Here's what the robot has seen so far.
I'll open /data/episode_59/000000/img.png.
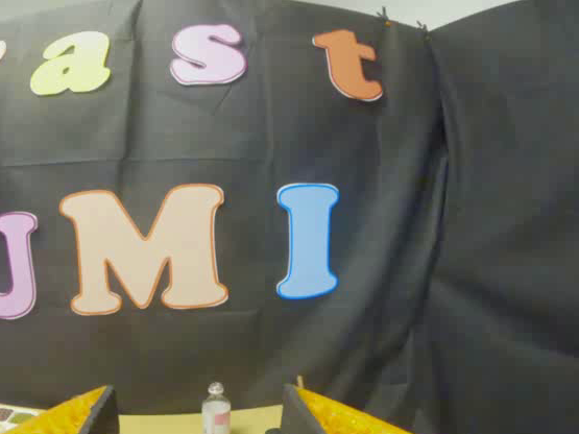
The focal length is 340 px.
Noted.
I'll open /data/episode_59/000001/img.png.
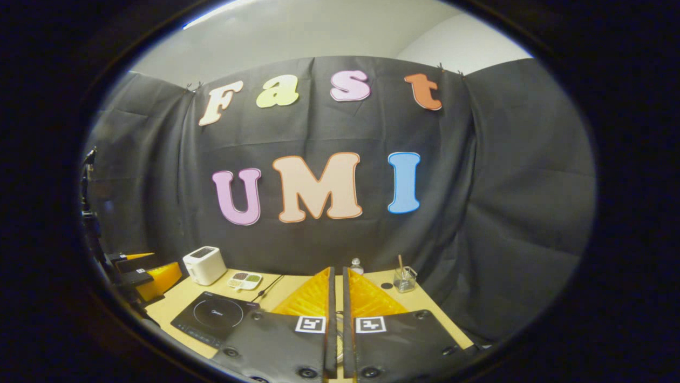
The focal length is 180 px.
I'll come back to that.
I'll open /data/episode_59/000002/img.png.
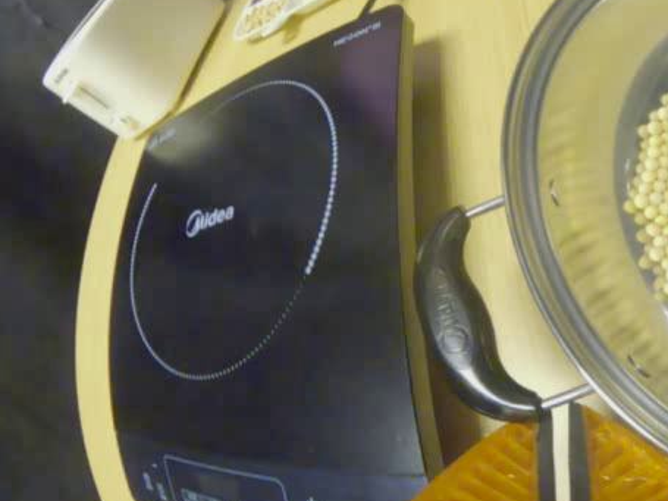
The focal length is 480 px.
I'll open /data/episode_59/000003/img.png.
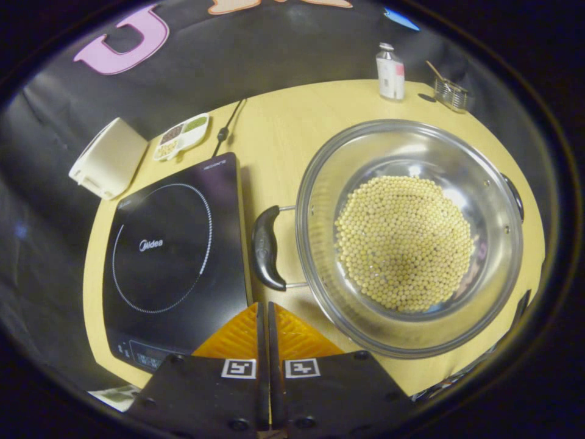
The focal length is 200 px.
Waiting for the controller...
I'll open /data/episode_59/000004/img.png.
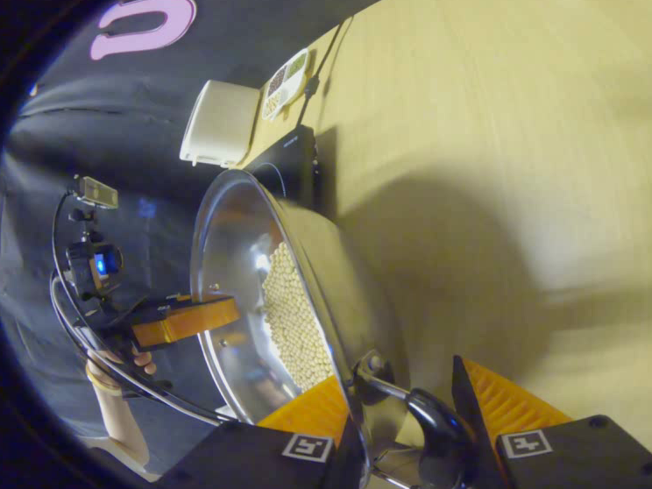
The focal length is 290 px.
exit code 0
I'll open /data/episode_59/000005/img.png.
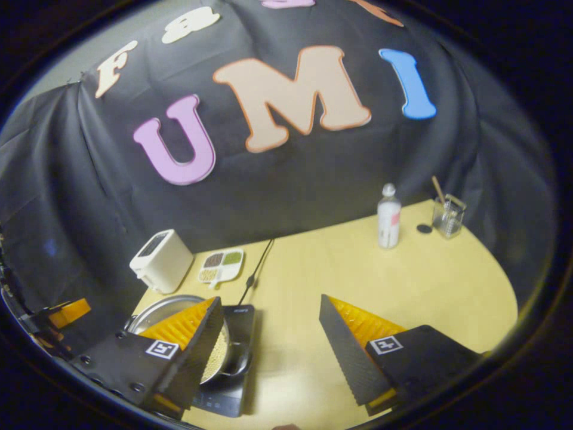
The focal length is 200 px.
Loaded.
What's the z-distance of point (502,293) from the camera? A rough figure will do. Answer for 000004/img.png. 0.19 m
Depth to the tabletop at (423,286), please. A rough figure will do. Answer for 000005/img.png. 0.33 m
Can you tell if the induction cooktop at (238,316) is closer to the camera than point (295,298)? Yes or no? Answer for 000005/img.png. Yes
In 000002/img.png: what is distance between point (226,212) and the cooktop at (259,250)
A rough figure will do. 0.05 m
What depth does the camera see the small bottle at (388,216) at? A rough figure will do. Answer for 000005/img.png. 0.42 m
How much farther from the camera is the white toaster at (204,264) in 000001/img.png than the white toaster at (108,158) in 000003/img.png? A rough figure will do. 0.26 m
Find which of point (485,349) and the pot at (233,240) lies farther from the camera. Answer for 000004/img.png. The pot at (233,240)
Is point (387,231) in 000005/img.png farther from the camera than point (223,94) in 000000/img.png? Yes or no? No
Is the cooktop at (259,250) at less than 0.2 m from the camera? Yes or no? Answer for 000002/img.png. No
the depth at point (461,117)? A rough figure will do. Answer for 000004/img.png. 0.22 m
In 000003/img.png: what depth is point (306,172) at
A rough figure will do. 0.18 m
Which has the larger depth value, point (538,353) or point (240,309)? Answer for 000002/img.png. Point (240,309)
